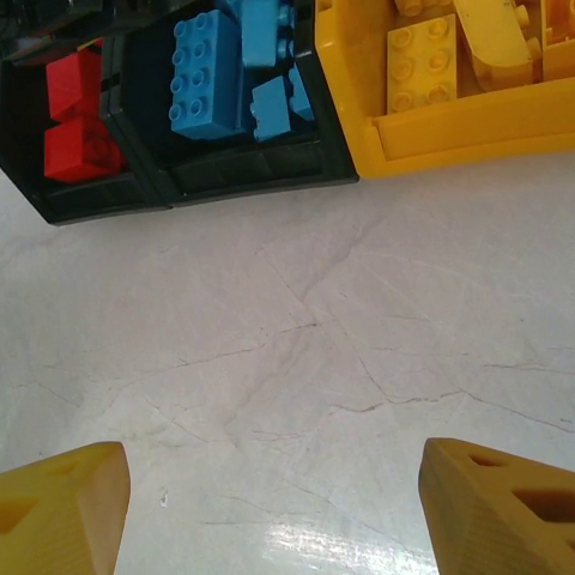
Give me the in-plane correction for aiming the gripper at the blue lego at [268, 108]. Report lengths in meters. left 0.000, up 0.048
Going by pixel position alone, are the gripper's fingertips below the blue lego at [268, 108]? yes
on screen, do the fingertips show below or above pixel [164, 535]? above
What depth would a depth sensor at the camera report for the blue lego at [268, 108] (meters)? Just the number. 0.251
